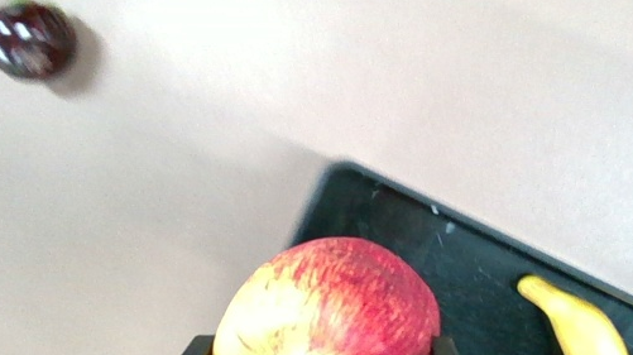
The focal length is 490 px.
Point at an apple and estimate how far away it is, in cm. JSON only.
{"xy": [325, 335], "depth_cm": 13.4}
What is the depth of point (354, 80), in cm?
36.4
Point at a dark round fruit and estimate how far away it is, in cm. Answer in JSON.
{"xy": [27, 36], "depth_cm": 34.7}
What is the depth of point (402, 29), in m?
0.357
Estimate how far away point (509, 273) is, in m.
0.356
